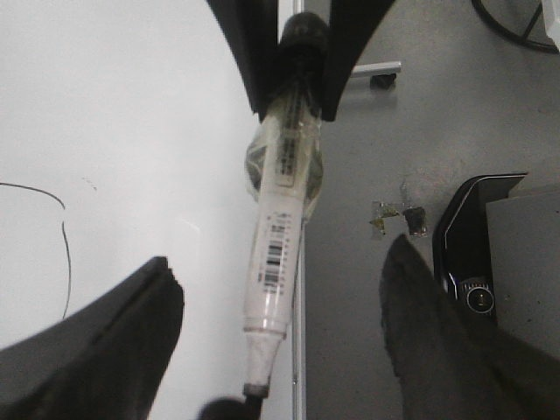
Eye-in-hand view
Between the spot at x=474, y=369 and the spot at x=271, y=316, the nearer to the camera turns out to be the spot at x=474, y=369.
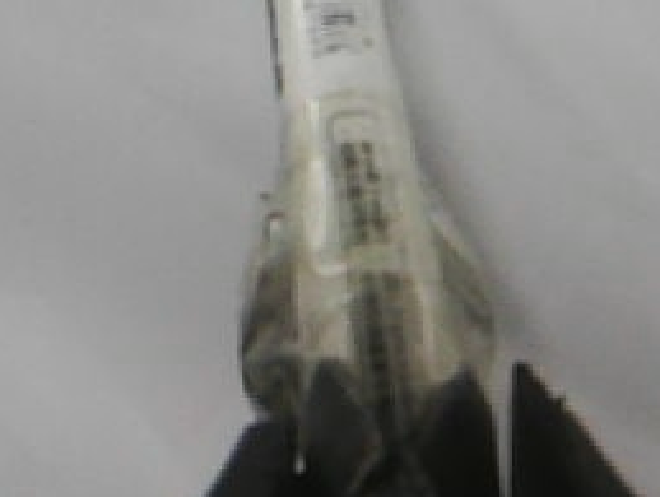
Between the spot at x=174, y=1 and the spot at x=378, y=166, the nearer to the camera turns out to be the spot at x=378, y=166.
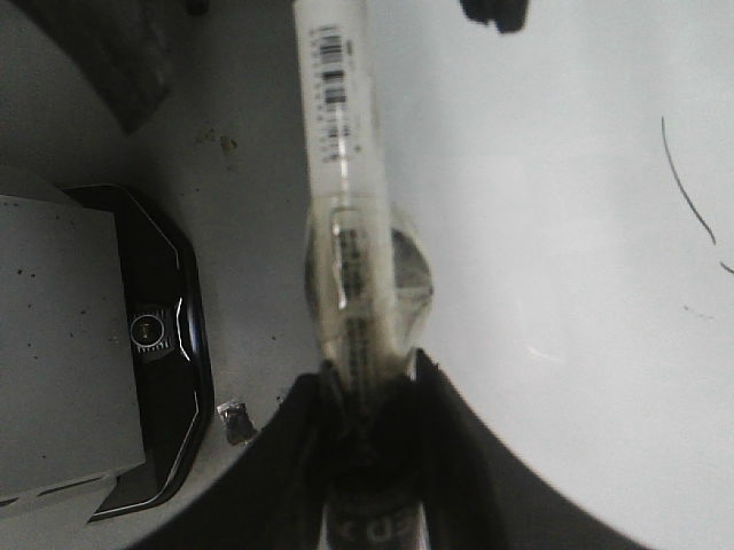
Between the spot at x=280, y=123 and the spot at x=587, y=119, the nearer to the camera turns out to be the spot at x=587, y=119.
